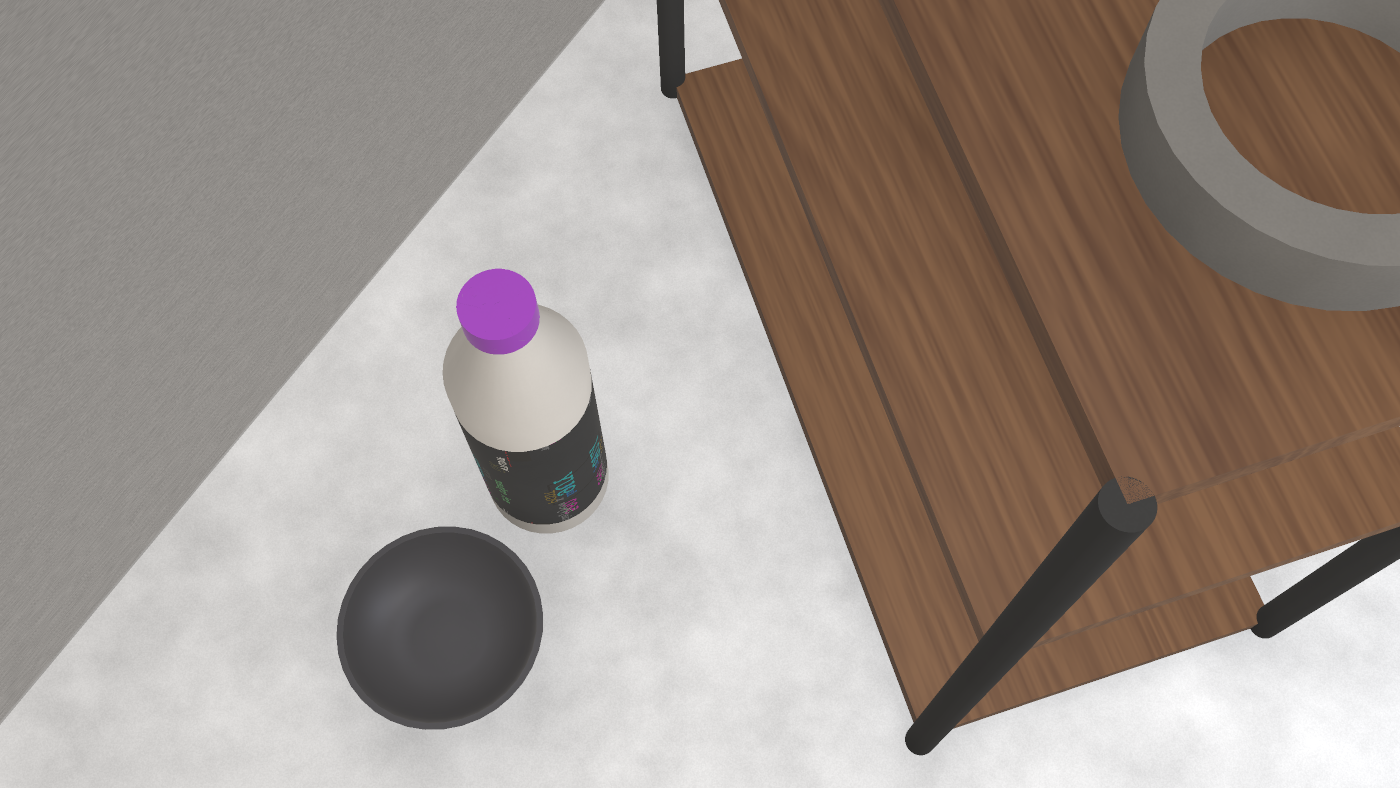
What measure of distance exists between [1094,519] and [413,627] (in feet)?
1.364

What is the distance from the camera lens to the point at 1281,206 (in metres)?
0.339

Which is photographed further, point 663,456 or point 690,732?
point 663,456

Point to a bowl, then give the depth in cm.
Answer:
(439,628), 67.4 cm

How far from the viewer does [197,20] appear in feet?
5.380

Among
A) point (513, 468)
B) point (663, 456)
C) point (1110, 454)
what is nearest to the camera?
point (1110, 454)

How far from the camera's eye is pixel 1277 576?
687mm

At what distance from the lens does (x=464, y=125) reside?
1.583m

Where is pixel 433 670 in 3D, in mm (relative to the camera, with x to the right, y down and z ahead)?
(-126, 131, 667)

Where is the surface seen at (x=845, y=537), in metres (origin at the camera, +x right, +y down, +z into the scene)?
(0.071, 0.070, 0.690)

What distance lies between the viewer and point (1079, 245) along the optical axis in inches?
14.26

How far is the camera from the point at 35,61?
5.309ft

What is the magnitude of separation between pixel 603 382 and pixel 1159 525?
312mm

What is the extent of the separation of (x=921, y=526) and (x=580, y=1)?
1123mm

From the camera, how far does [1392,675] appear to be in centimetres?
66.8

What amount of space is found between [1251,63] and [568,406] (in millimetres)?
295

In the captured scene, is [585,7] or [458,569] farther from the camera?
[585,7]

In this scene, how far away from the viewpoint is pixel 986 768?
25.68 inches
